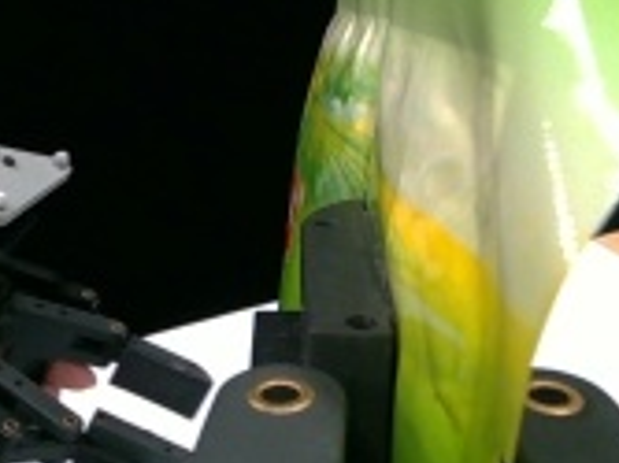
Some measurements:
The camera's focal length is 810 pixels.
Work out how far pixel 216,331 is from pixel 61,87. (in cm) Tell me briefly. 48.2 cm
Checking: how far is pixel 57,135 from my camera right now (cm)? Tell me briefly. Looks like 90.3 cm.
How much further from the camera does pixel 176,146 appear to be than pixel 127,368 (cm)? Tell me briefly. 64.2 cm, approximately.
